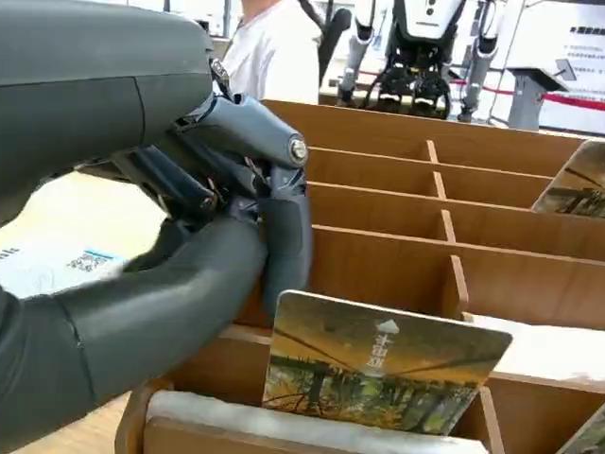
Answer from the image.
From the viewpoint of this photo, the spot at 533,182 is 184 mm away.
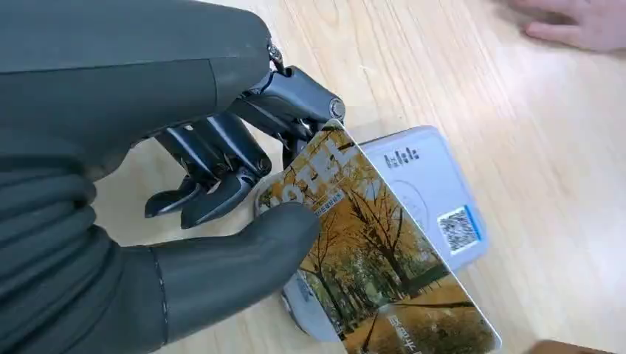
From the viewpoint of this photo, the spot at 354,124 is 216 mm away.
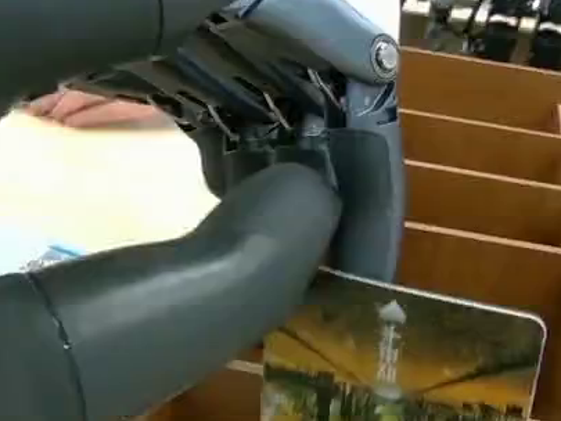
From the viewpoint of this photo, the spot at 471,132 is 185 mm away.
